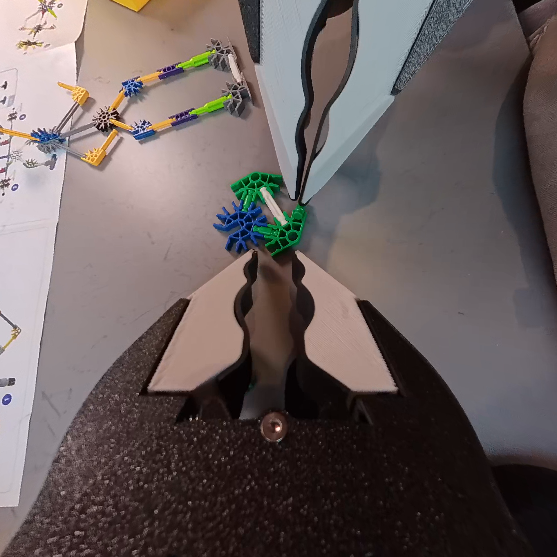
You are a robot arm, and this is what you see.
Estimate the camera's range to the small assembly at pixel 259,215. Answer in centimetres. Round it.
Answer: Around 17 cm.
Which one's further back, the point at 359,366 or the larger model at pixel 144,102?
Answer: The larger model at pixel 144,102.
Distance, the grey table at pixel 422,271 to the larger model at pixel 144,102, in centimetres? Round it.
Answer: Around 26 cm.
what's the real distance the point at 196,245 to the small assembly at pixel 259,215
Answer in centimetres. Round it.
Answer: Around 5 cm.
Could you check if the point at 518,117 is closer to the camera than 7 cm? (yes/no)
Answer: No.
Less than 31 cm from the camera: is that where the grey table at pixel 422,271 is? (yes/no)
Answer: Yes.
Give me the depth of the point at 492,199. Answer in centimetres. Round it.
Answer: Around 15 cm.
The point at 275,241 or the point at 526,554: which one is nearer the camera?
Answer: The point at 526,554.
